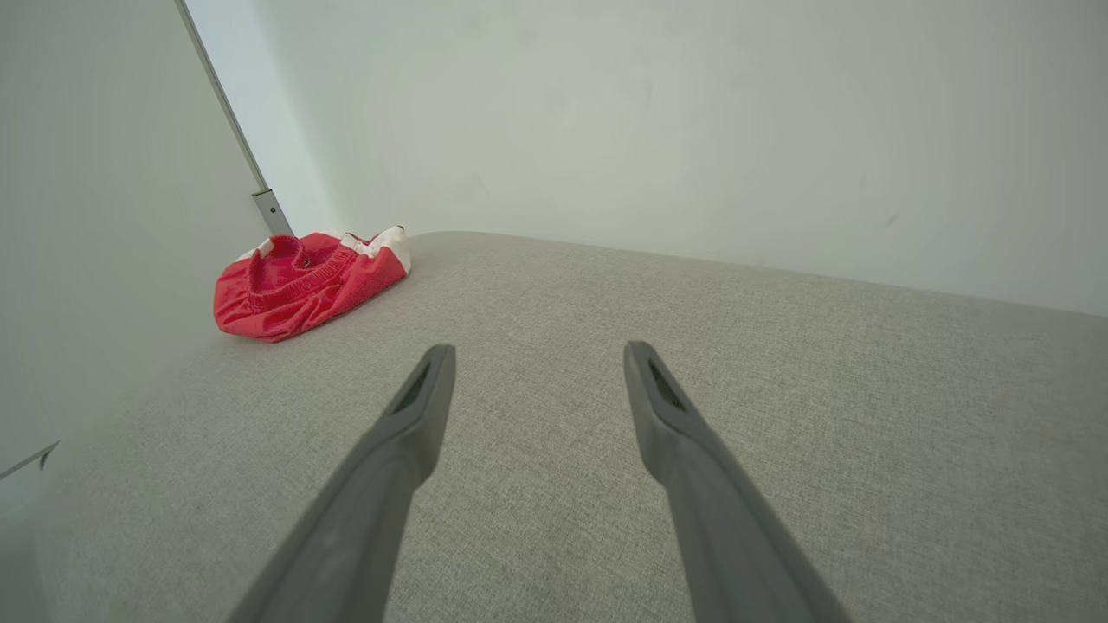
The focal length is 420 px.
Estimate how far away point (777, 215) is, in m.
0.476
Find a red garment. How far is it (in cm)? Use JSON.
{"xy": [301, 279], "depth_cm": 39.3}
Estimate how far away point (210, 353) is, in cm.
39.6
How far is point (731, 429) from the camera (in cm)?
20.2
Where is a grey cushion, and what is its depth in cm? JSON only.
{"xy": [902, 405], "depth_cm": 19.8}
